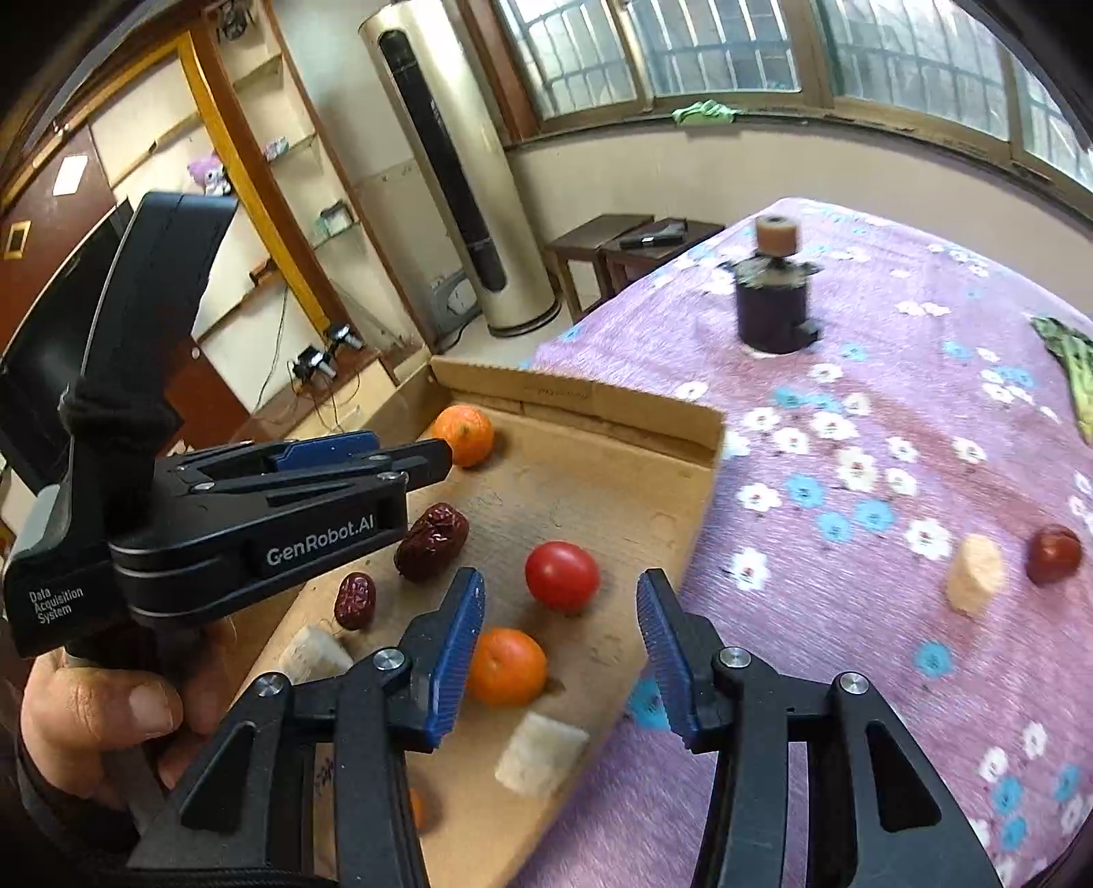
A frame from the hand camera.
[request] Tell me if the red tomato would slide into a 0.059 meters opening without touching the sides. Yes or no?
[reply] Yes.
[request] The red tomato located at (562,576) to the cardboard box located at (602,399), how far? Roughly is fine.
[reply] Around 0.10 meters.
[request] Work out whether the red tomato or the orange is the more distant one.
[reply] The orange is deeper.
